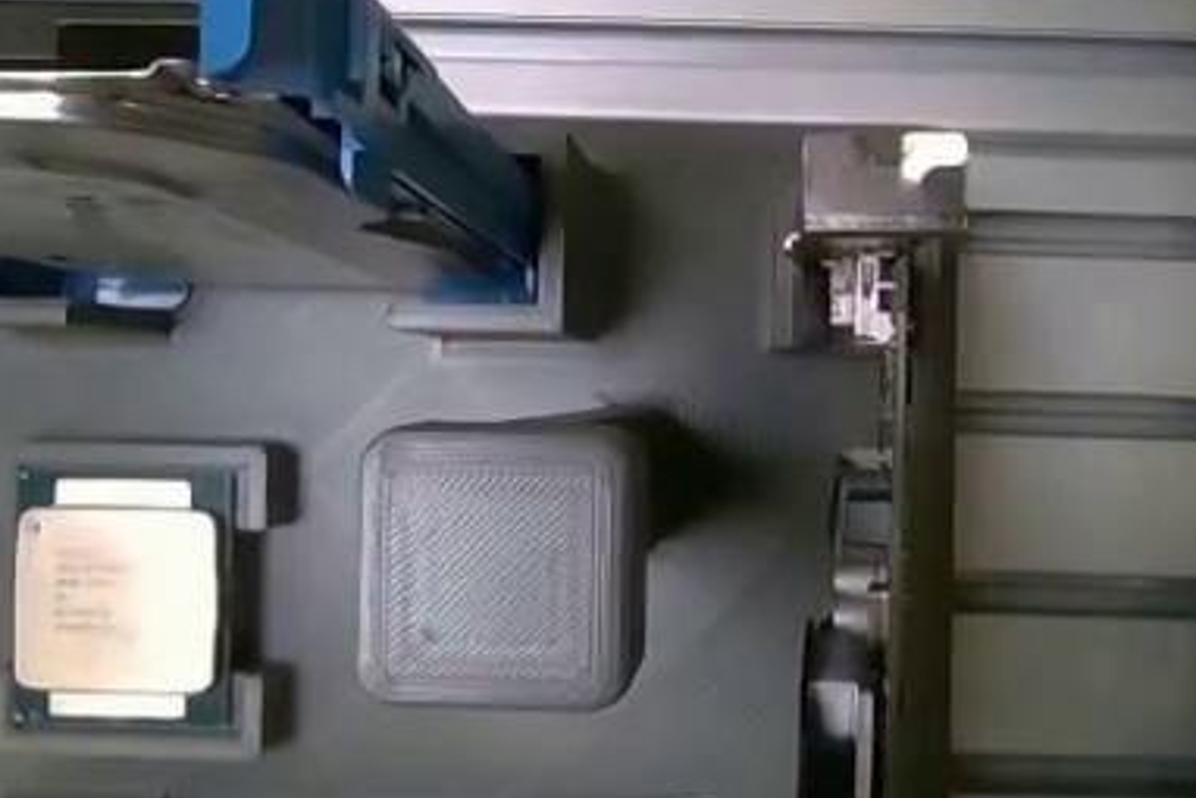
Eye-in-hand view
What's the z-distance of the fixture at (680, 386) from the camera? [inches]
approximately 10.5 in
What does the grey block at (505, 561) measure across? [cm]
approximately 2.9 cm
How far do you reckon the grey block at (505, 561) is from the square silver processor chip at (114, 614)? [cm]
approximately 16.6 cm
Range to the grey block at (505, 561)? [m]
approximately 0.124 m
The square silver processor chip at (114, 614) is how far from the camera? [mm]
approximately 250 mm
